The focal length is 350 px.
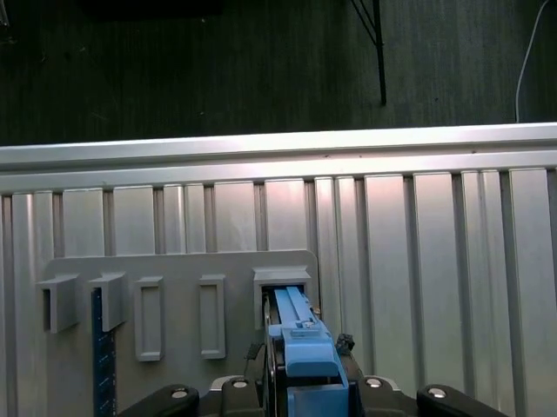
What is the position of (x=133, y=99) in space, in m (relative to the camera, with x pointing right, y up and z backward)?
(-0.455, 0.362, -1.086)

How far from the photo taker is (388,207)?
274 mm

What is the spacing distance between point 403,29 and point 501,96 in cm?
40.0

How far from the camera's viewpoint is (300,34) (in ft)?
3.65

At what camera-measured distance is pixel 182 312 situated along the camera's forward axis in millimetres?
258

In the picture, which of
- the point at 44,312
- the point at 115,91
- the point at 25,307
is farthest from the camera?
the point at 115,91

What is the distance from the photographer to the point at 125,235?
267mm

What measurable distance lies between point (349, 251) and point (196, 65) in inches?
39.96

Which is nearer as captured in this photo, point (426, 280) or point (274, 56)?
point (426, 280)

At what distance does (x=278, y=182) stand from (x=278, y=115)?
874mm

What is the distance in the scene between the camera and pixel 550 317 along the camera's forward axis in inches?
10.75

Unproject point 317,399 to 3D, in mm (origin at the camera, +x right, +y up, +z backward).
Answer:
(13, -58, -107)

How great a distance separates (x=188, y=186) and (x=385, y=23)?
1.14 m

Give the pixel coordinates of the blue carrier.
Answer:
[300, 334]

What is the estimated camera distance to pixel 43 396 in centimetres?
26.0

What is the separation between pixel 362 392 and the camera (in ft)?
0.32

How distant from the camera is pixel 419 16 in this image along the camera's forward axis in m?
1.14

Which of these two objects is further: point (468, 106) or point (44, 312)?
point (468, 106)
